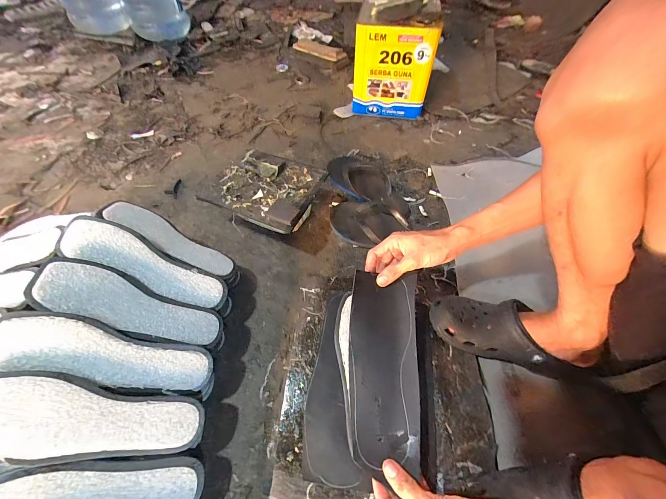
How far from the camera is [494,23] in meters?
1.38

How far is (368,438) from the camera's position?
369mm

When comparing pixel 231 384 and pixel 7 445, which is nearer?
pixel 7 445

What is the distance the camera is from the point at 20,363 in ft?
1.11

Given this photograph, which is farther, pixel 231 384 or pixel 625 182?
pixel 231 384

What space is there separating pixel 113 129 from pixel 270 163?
2.110ft

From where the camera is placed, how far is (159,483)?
35.4cm

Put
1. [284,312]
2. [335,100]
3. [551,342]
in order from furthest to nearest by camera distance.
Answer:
[335,100], [284,312], [551,342]

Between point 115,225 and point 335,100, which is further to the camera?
point 335,100

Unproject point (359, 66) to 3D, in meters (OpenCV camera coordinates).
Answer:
(0.081, -0.569, 0.872)

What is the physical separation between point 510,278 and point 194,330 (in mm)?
599

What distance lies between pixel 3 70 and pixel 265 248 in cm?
138.4

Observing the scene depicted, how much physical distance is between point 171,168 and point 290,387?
68.6cm

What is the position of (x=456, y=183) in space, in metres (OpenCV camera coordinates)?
(0.318, -0.170, 0.724)

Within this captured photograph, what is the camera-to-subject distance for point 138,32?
118.7cm

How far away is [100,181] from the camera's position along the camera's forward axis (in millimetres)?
760

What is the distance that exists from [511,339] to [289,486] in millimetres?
386

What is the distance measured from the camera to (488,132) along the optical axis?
89.6 cm

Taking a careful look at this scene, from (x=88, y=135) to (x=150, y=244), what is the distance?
68.9 cm

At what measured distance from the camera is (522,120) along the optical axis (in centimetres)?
92.4

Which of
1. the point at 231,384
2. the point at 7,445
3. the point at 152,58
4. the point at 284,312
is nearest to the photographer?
the point at 7,445

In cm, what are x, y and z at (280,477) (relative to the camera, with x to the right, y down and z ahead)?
(-7.1, 31.0, 38.1)

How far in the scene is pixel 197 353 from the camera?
16.72 inches
